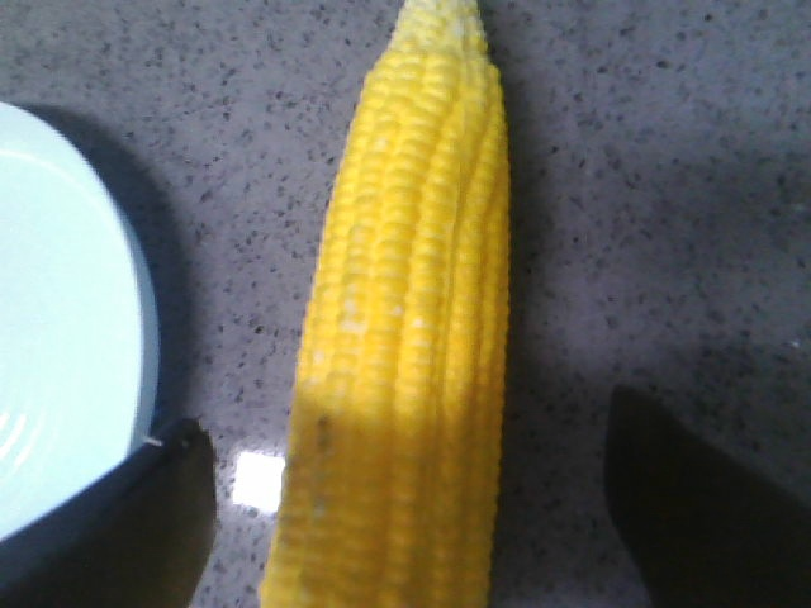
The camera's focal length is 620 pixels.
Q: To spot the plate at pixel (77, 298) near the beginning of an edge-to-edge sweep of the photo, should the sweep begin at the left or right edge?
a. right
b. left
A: b. left
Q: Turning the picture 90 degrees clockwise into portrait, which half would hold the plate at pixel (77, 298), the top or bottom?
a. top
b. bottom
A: a. top
